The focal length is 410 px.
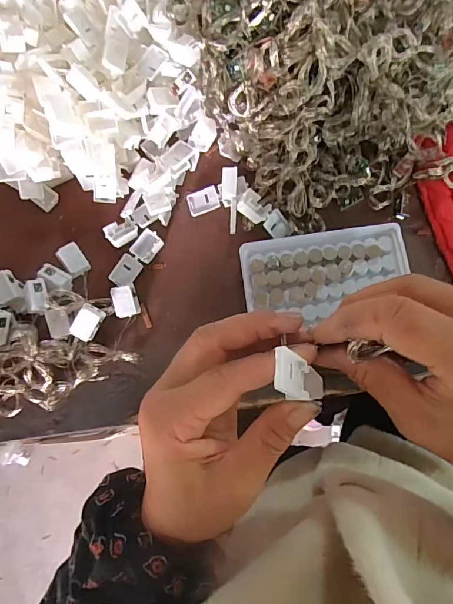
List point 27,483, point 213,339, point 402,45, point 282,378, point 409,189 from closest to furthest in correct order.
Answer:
point 282,378 → point 213,339 → point 402,45 → point 409,189 → point 27,483

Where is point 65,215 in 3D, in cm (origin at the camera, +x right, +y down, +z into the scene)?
(-14.9, -8.0, 37.7)

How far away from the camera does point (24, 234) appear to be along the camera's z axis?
1.222ft

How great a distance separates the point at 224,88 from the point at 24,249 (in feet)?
0.73

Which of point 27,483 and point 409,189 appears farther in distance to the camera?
point 27,483

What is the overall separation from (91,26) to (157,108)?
0.08m

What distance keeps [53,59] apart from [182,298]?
22.0 cm

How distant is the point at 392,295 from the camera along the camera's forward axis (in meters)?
0.17

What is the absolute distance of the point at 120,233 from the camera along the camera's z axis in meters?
0.36

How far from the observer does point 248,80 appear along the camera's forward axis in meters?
0.31

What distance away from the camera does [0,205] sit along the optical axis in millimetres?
381

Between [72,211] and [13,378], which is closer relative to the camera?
[13,378]

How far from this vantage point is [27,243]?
1.212ft

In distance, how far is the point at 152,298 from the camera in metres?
0.36

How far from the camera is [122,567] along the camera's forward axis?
0.696 feet

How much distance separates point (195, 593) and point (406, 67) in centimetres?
38.2

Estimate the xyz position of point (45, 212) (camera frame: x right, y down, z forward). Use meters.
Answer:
(-0.168, -0.083, 0.376)

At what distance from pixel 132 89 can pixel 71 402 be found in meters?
0.27

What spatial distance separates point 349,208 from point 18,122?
28.4 centimetres

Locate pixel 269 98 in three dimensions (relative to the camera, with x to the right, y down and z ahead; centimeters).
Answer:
(3.4, -16.0, 32.0)

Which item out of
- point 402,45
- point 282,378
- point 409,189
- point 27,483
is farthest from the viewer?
point 27,483

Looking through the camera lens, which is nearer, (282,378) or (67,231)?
(282,378)

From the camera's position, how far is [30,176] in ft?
1.13
